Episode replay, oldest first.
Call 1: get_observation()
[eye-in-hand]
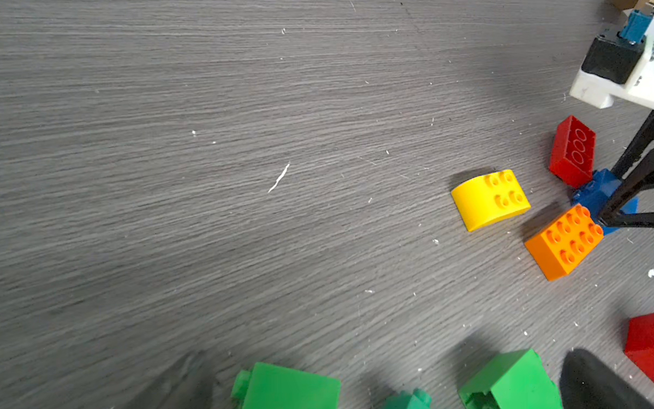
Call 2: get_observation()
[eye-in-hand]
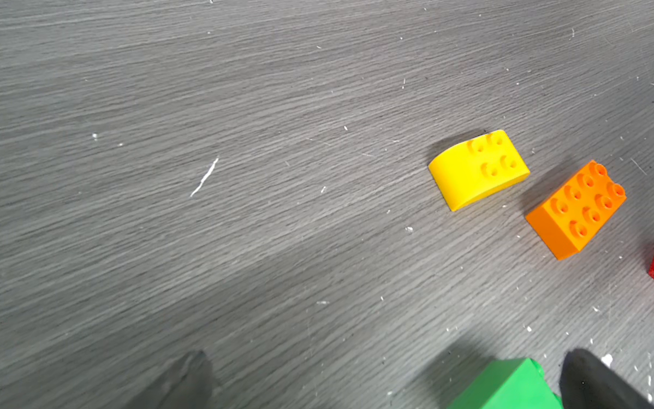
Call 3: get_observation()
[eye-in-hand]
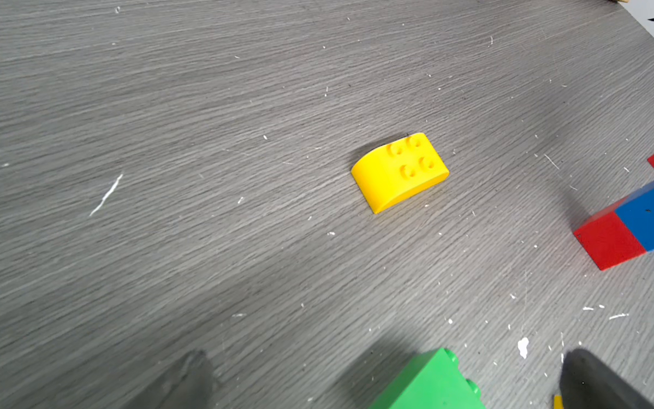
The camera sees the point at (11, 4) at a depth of 0.23 m.
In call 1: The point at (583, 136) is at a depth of 0.31 m.
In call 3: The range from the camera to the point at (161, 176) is 0.21 m.
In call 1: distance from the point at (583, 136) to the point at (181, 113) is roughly 0.34 m
